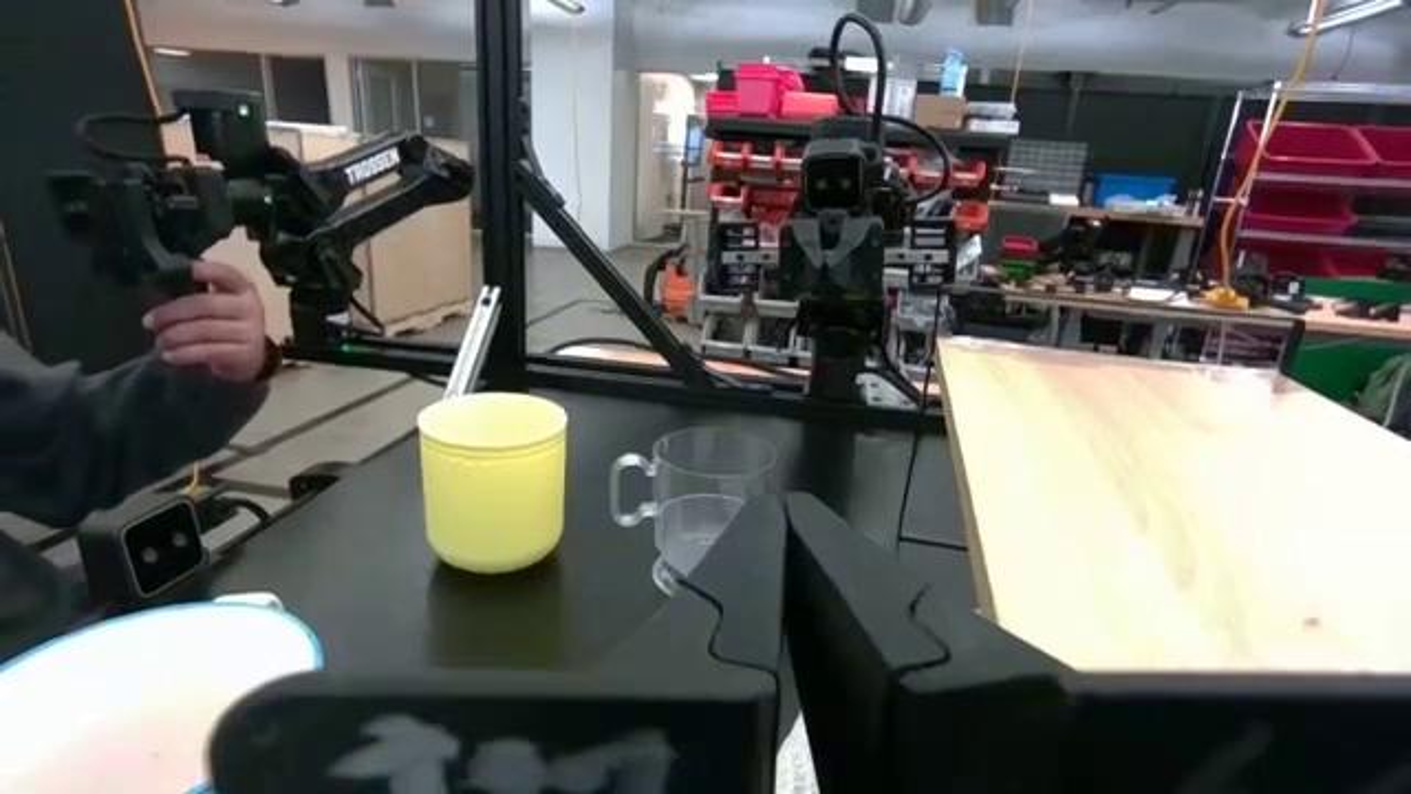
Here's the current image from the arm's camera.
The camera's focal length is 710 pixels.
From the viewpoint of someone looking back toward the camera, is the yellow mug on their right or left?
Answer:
right
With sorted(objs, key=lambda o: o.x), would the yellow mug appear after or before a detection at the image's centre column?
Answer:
before
